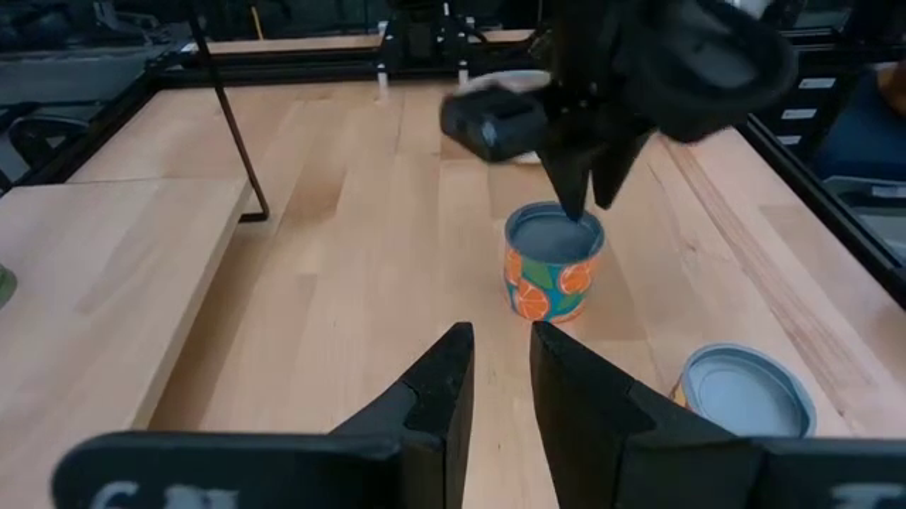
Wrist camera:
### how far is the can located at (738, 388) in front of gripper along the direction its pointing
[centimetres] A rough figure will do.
The approach-axis offset between the TCP and the can located at (738, 388) is 12cm.

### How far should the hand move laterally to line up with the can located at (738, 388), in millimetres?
Measured left/right from the fingertips, the can located at (738, 388) sits 145mm to the right.

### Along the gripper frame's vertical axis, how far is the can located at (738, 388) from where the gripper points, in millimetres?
In the gripper frame, the vertical correction needed to align with the can located at (738, 388) is 97mm down.

